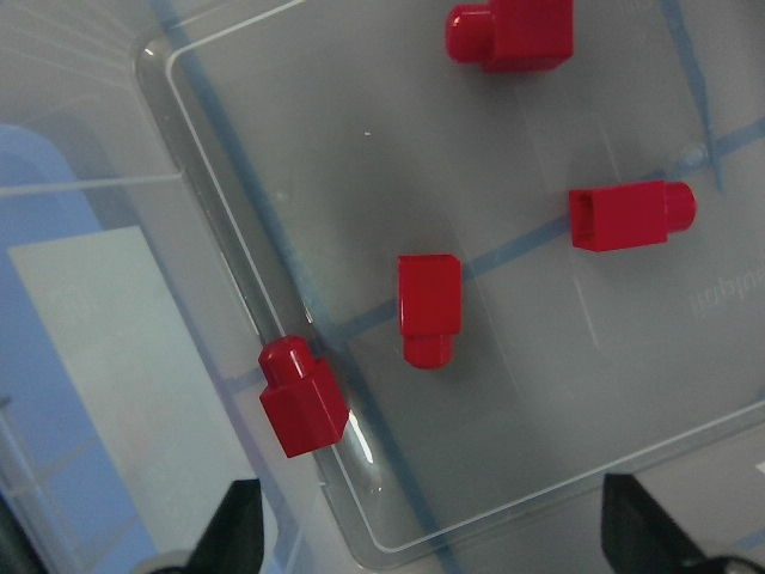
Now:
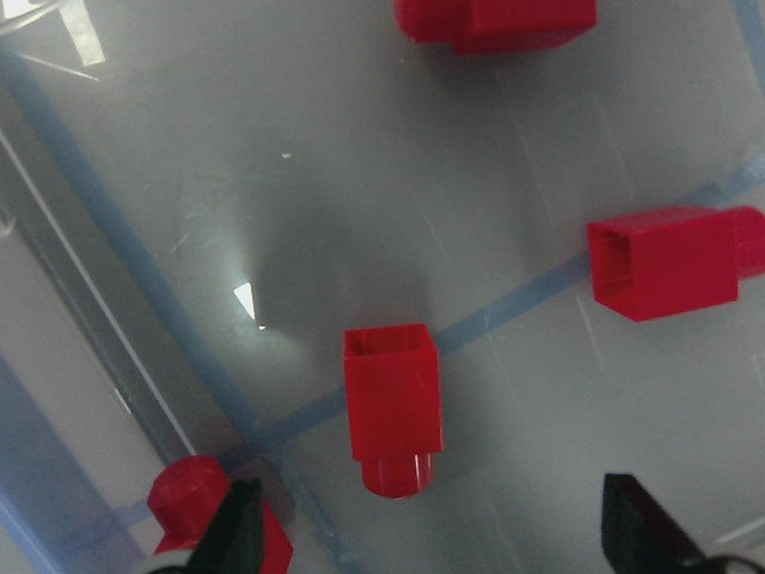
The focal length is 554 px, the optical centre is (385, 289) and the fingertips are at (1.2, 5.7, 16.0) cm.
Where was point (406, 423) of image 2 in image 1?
[437, 311]
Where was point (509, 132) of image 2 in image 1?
[520, 127]
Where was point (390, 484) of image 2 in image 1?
[422, 358]
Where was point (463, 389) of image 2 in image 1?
[477, 306]
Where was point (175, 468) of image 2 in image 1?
[277, 341]
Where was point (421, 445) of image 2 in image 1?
[446, 327]
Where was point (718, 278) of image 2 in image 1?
[653, 226]
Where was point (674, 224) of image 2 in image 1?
[622, 188]
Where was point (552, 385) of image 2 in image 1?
[542, 307]
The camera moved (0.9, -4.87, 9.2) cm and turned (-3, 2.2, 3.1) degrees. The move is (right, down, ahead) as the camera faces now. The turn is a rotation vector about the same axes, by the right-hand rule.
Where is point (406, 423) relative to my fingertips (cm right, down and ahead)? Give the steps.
Match in image 1: (437, 311)
Lens distortion: small
With the camera's turn undone = (437, 311) rotated by (3, -2.2, -3.1) degrees = (416, 280)
Parallax in y = 280 - 423 = -143 px
Pixels from centre = 280 - 289 = -9 px
Depth = (focal length · move down - pixels from centre · move ahead) / parallax = (554 · (-4.87) - (-9) · 9.2) / (-143) = (-2697.98 - (-82.8)) / (-143) = -2615.18 / (-143) = 18.3 cm
Right of the camera = (x - centre x) · depth / focal length = (406 - 385) · 18.3 / 554 = 0.7 cm
Down from the camera = (y - centre y) · depth / focal length = (423 - 289) · 18.3 / 554 = 4.4 cm
Offset = (right, down, depth) - fingertips = (0.7, 4.4, 18.3) - (1.2, 5.7, 16.0) = (-0.5, -1.3, 2.3) cm
Is that point where the fingertips would close? no
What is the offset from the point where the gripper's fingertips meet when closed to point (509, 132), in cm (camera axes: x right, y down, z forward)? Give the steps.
Match in image 1: (520, 127)
Lens distortion: small
With the camera's turn undone = (520, 127) rotated by (3, -2.2, -3.1) degrees = (490, 90)
Parallax in y = 90 - 132 = -42 px
Pixels from centre = 90 - 289 = -199 px
Depth = (focal length · move down - pixels from centre · move ahead) / parallax = (554 · (-4.87) - (-199) · 9.2) / (-42) = (-2697.98 - (-1830.8)) / (-42) = -867.18 / (-42) = 20.6 cm
Right of the camera = (x - centre x) · depth / focal length = (509 - 385) · 20.6 / 554 = 4.6 cm
Down from the camera = (y - centre y) · depth / focal length = (132 - 289) · 20.6 / 554 = -5.8 cm
Offset = (right, down, depth) - fingertips = (4.6, -5.8, 20.6) - (1.2, 5.7, 16.0) = (3.4, -11.5, 4.6) cm
Is that point where the fingertips would close? no
